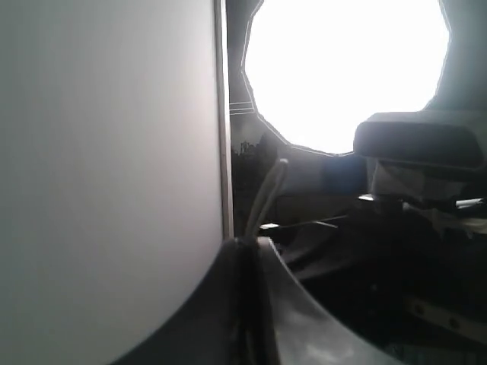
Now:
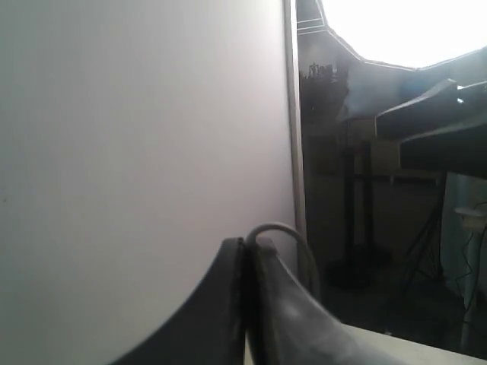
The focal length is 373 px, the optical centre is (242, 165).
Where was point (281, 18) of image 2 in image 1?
[215, 103]
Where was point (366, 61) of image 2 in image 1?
[292, 145]
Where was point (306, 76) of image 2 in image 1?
[238, 153]
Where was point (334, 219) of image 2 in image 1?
hidden
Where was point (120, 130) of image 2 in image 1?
[39, 209]
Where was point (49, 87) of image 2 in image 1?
out of view
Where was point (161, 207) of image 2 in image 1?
[78, 293]
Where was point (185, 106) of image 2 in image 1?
[114, 183]
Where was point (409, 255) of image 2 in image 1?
hidden
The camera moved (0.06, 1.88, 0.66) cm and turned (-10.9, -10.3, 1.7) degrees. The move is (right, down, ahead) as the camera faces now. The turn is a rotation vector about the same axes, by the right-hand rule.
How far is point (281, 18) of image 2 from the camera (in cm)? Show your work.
Match in image 1: (215, 103)
Lens distortion: small
With the camera's turn undone = (215, 103) rotated by (10.9, 10.3, -1.7) degrees = (280, 26)
Shift in y = 26 - 18 = 8 px, too small to triangulate
Estimated depth ≈ 125.2 cm
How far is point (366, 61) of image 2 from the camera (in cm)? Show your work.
Match in image 1: (292, 145)
Lens distortion: small
With the camera's turn undone = (292, 145) rotated by (10.9, 10.3, -1.7) degrees = (364, 67)
Shift in y = 67 - 61 = 6 px, too small to triangulate
Estimated depth ≈ 161.8 cm
